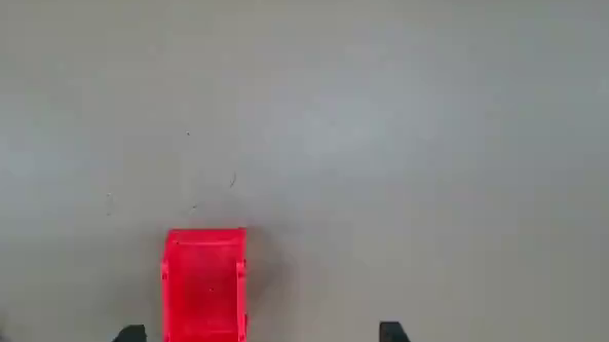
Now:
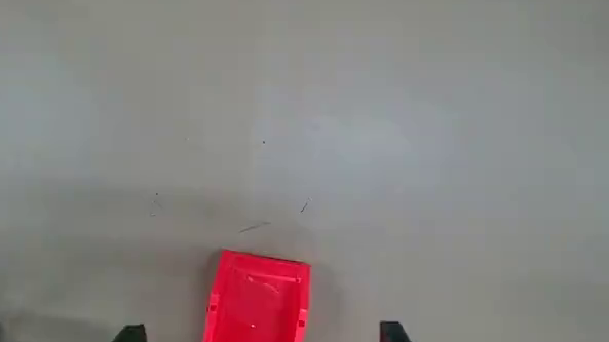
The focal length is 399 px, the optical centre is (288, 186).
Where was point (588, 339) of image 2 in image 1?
[497, 245]
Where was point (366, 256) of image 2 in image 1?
[293, 212]
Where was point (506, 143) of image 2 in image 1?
[392, 93]
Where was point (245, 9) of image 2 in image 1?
[149, 26]
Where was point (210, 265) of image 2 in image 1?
[164, 246]
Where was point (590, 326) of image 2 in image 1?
[495, 233]
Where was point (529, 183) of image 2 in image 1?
[418, 123]
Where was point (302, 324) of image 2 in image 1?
[241, 275]
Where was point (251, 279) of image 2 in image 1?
[196, 249]
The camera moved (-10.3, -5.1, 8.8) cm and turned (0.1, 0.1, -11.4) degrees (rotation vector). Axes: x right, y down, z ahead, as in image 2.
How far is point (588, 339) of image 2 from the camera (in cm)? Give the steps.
Match in image 1: (497, 245)
Lens distortion: small
With the camera's turn undone = (497, 245) rotated by (-0.1, -0.1, 11.4) degrees = (480, 286)
Disparity in x = 480 - 588 = -108 px
Pixels from centre = 480 - 288 = 192 px
Depth = (focal length * move right - pixels from centre * move ahead) / disparity = (399 * (-10.3) - 192 * 8.8) / (-108) = (-4109.7 - 1689.6) / (-108) = -5799.3 / (-108) = 53.7 cm
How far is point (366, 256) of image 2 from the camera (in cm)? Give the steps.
Match in image 1: (293, 212)
Lens distortion: small
With the camera's turn undone = (293, 212) rotated by (-0.1, -0.1, 11.4) degrees = (287, 213)
Disparity in x = 287 - 366 = -79 px
Pixels from centre = 287 - 288 = -1 px
Depth = (focal length * move right - pixels from centre * move ahead) / disparity = (399 * (-10.3) - (-1) * 8.8) / (-79) = (-4109.7 - (-8.8)) / (-79) = -4100.9 / (-79) = 51.9 cm
